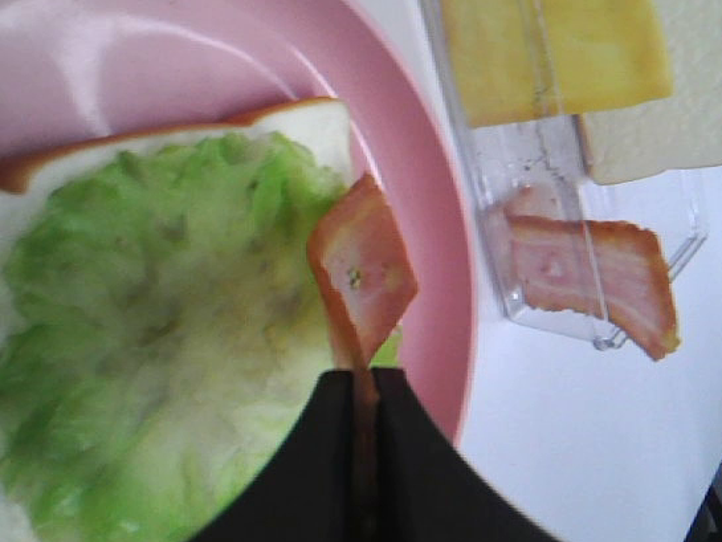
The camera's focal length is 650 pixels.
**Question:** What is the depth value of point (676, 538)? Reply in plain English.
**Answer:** 47.5cm, roughly.

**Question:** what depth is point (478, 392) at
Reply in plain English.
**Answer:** Around 30.0cm.

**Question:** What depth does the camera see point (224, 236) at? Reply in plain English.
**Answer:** Around 16.4cm.

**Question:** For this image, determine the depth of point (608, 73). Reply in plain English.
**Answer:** 22.2cm from the camera.

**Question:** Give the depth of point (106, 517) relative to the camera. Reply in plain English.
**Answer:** 14.9cm, roughly.

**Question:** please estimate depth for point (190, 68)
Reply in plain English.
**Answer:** Its depth is about 18.3cm.

